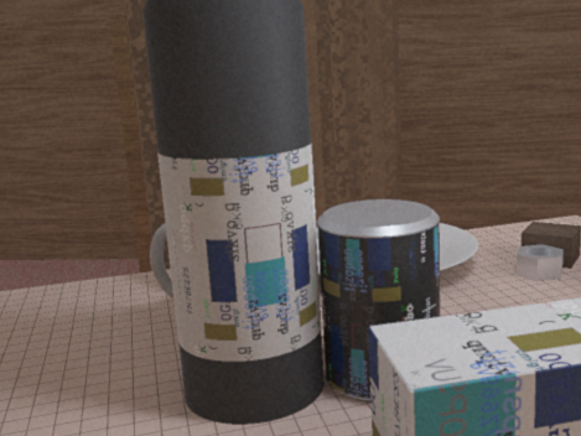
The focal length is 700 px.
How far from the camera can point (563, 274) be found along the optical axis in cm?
60.3

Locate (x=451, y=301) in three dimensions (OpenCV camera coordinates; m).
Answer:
(0.132, 0.068, 0.562)

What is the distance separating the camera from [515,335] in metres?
0.334

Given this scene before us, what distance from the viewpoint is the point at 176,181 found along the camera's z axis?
1.257 feet

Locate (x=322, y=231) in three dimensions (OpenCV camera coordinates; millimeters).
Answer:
(19, 8, 409)

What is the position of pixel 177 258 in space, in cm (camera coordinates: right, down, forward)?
(-6.3, 2.3, 40.0)

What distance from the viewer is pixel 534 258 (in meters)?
0.589

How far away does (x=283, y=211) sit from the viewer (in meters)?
0.383

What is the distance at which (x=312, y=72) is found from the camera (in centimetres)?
200.1

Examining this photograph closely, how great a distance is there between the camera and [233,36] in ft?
1.157

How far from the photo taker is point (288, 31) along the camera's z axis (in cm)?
36.7

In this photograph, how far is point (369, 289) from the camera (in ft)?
1.295
